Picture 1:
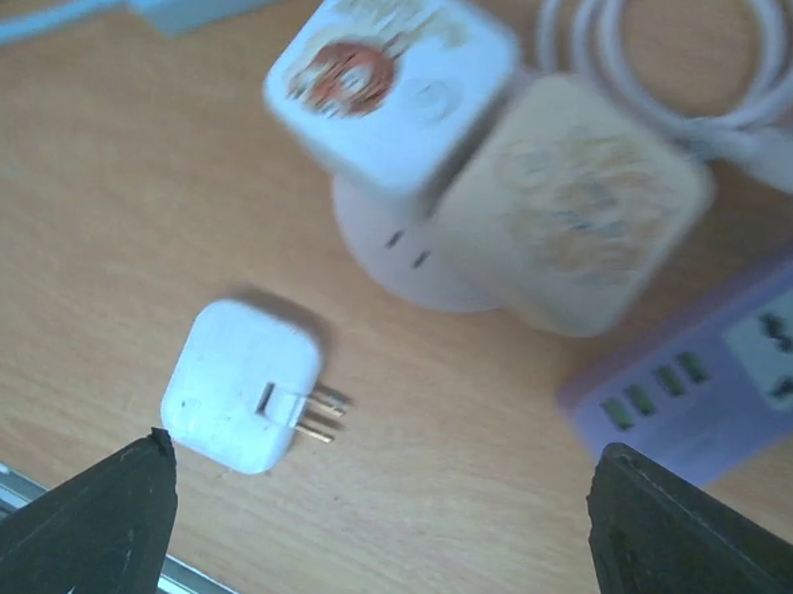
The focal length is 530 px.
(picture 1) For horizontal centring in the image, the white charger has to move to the right.
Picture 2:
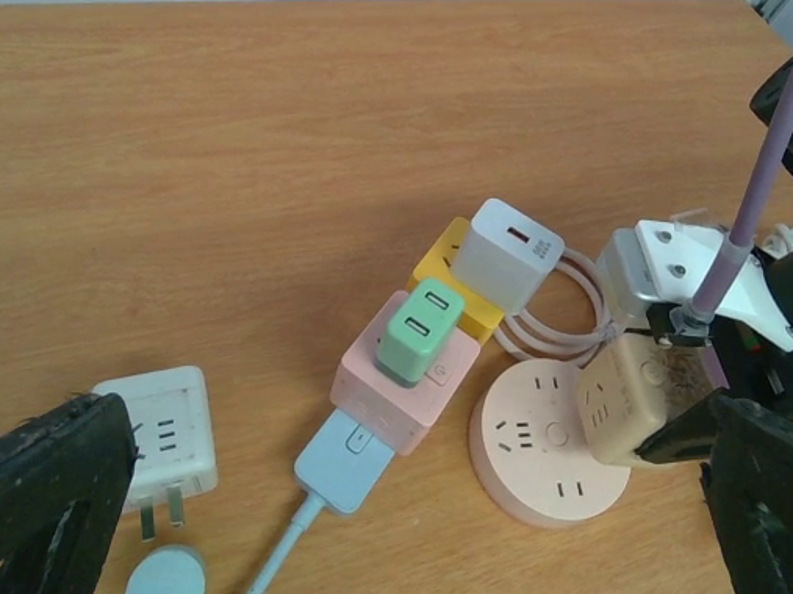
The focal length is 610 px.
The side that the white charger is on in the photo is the left.
